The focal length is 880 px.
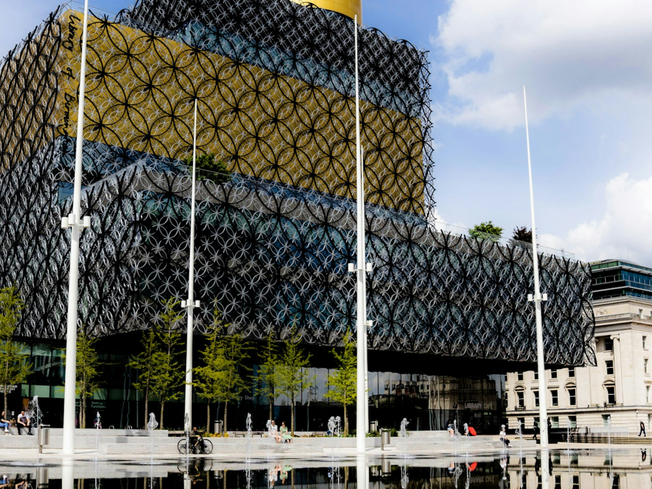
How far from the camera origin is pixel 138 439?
125 feet

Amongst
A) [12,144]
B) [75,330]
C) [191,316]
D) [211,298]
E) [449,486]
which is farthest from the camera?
[12,144]

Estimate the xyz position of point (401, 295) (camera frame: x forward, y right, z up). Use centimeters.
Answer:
(6934, 586, -395)

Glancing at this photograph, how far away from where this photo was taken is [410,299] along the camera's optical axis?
70.0 meters

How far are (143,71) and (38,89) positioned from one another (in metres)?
7.87

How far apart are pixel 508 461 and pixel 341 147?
165 feet

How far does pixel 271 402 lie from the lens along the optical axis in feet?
215

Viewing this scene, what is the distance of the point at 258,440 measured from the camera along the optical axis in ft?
133

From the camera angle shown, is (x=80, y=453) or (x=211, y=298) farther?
(x=211, y=298)

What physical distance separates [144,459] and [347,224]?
129ft

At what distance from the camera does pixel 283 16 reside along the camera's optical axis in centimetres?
7709

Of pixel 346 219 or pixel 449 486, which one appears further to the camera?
pixel 346 219

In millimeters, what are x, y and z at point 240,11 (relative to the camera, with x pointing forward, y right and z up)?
(73677, -7174, 19564)

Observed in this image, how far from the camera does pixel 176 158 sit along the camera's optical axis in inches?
2619

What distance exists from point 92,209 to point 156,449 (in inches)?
1039

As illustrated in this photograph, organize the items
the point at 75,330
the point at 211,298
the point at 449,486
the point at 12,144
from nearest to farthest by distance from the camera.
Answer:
the point at 449,486
the point at 75,330
the point at 211,298
the point at 12,144

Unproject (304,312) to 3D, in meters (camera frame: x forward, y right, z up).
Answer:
(62.29, -1.50, -4.77)

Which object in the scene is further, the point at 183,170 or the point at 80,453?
the point at 183,170

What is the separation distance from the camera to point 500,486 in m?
19.3

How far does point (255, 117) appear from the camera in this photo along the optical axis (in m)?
72.8

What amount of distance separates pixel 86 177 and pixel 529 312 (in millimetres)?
41648

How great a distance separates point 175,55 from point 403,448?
3698cm

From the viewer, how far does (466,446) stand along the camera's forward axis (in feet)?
175
